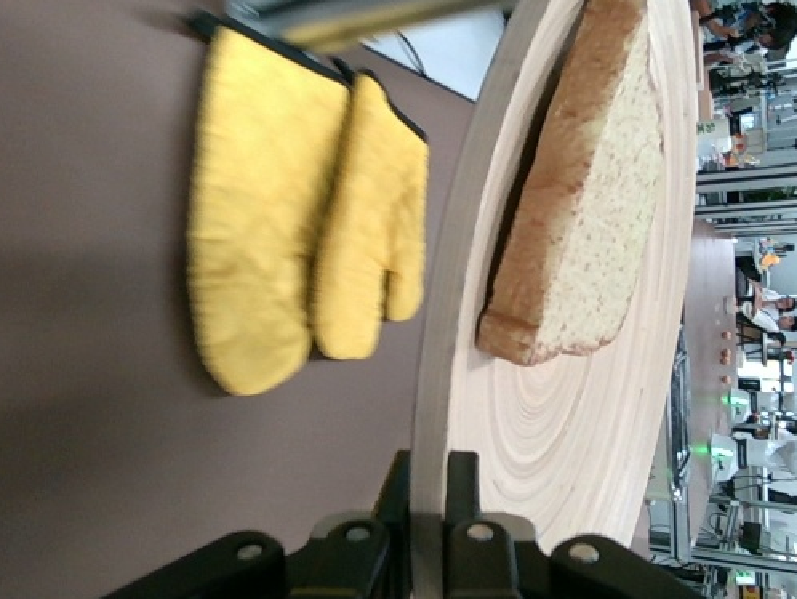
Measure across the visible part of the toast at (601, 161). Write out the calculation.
True size ≈ 10.8 cm
Endpoints: (534, 364), (646, 27)
Size in pixels = √((646 − 534)² + (364 − 27)²) = 355 px
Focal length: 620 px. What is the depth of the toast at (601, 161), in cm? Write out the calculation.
Depth = focal length × true size ÷ size in pixels = 620 × 10.8 ÷ 355 = 18.9 cm
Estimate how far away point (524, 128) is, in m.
0.175
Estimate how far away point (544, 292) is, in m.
0.170
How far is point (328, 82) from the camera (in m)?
0.454
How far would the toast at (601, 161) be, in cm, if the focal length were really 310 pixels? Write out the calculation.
Depth = focal length × true size ÷ size in pixels = 310 × 10.8 ÷ 355 = 9.4 cm
